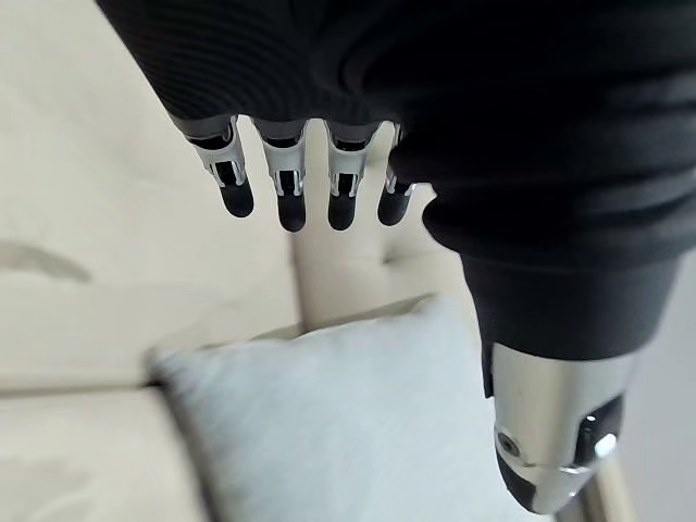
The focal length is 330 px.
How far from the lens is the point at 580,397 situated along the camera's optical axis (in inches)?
3.10

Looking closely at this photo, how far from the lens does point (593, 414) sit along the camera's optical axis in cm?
8.1

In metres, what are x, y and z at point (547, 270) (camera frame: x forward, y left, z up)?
(0.063, -0.036, 0.000)

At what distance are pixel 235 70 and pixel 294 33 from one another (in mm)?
19

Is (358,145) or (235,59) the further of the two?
(358,145)

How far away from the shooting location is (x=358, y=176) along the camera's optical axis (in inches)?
6.38

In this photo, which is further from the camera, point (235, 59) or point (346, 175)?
point (346, 175)

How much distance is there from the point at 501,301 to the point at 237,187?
124mm

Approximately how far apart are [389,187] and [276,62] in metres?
0.090

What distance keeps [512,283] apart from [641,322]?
27 mm

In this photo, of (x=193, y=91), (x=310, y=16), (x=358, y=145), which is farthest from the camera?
(x=358, y=145)

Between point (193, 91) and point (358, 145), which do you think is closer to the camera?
point (193, 91)

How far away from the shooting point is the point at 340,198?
17.3cm

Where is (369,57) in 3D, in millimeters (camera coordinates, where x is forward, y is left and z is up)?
(60, -2, 39)

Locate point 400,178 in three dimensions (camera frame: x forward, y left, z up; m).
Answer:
(0.077, -0.010, 0.022)

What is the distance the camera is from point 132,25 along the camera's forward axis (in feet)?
0.212

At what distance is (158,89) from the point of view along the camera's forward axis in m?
0.082

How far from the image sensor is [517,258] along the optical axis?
0.210 feet

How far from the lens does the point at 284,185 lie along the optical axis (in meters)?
0.168

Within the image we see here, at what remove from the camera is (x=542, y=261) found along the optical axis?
0.062m

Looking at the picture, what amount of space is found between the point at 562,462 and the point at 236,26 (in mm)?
128

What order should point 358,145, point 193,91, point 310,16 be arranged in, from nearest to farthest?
1. point 310,16
2. point 193,91
3. point 358,145

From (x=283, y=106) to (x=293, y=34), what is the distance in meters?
0.024
